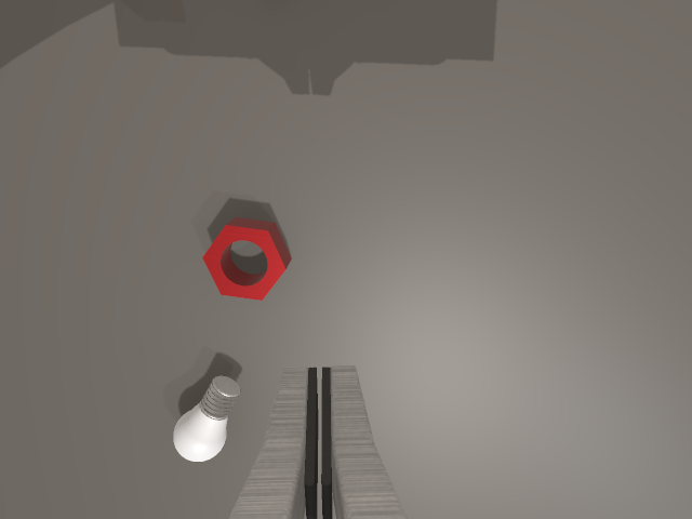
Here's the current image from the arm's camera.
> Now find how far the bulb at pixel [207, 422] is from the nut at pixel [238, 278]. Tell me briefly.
Somewhere around 5.6 centimetres.
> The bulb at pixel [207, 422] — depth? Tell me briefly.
It's 20.9 centimetres away.
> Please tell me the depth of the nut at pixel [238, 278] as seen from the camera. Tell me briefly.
20.2 centimetres, roughly.
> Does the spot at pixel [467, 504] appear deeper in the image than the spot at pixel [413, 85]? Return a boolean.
true
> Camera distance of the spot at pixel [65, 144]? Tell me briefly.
About 20.0 centimetres.
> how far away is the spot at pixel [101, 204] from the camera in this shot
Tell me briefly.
That's 20.6 centimetres.
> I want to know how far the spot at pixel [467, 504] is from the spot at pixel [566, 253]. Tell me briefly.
About 11.3 centimetres.
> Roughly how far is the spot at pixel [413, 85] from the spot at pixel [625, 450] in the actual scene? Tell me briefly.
Roughly 16.4 centimetres in a straight line.
